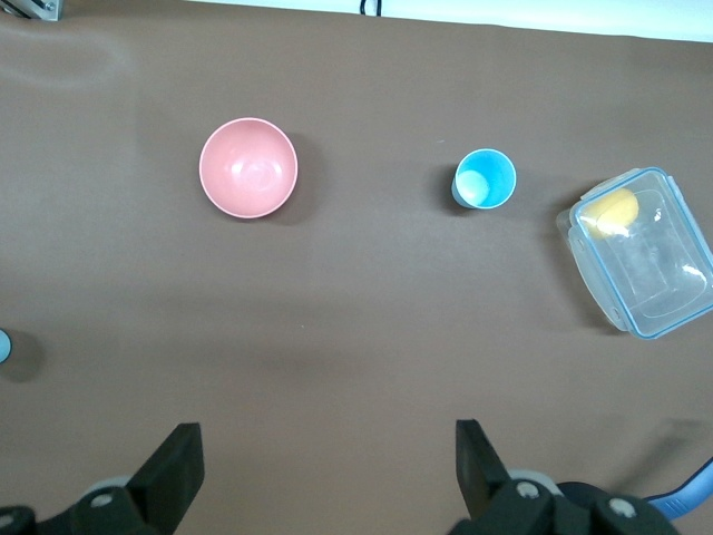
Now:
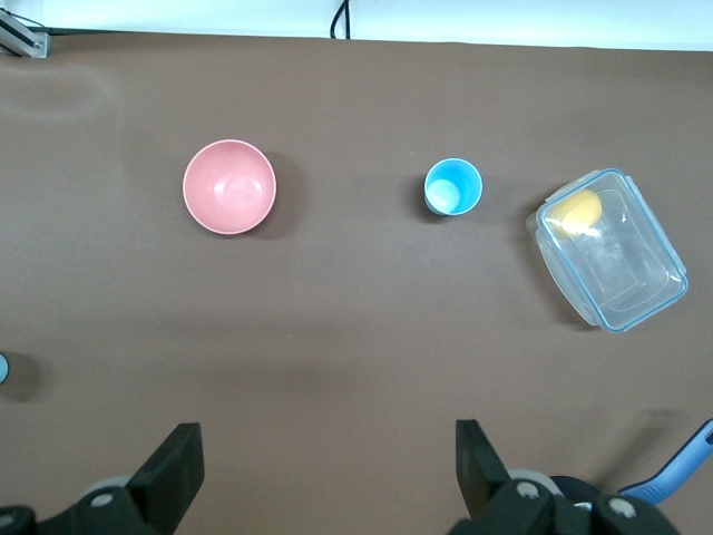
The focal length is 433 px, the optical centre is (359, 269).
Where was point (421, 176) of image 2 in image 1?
[449, 166]
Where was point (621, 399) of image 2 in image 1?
[643, 407]
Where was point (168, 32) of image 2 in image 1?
[188, 0]
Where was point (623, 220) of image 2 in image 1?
[662, 222]
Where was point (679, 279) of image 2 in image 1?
out of view
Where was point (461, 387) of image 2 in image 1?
[479, 387]
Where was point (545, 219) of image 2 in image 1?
[580, 217]
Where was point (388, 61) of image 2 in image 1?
[420, 42]
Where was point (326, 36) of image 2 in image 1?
[356, 11]
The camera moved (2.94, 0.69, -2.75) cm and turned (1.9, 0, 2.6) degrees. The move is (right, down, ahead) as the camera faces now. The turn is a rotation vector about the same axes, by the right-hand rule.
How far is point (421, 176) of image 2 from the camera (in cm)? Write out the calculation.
In image 1: (449, 166)
Lens distortion: small
Corrected for the turn = (449, 166) rotated by (-1.9, 0, -2.6) degrees = (444, 177)
Shift in x = 444 - 421 = 23 px
Pixels from centre = 444 - 359 = 85 px
Depth = (focal length * move right - pixels from centre * move ahead) / shift = (433 * 2.94 - 85 * (-2.75)) / 23 = (1273.02 - (-233.75)) / 23 = 1506.77 / 23 = 65.5 cm
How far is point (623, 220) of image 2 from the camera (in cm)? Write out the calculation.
In image 1: (662, 222)
Lens distortion: small
Corrected for the turn = (662, 222) rotated by (-1.9, 0, -2.6) degrees = (659, 223)
Shift in x = 659 - 623 = 36 px
Pixels from centre = 659 - 359 = 300 px
Depth = (focal length * move right - pixels from centre * move ahead) / shift = (433 * 2.94 - 300 * (-2.75)) / 36 = (1273.02 - (-825)) / 36 = 2098.02 / 36 = 58.3 cm
